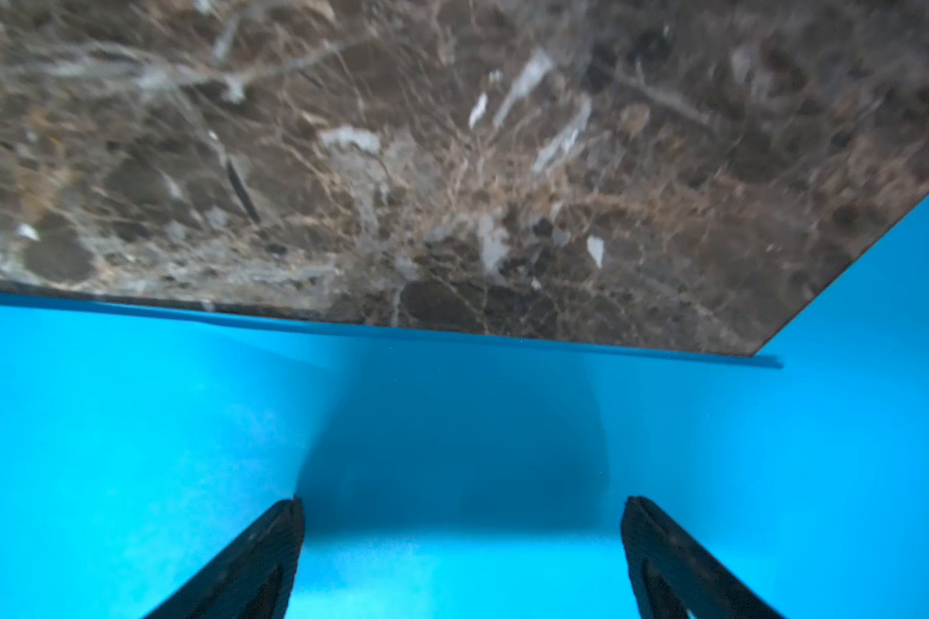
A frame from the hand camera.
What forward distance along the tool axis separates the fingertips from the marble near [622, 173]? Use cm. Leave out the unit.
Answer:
4.8
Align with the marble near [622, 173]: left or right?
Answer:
right
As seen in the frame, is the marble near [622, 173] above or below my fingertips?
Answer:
above
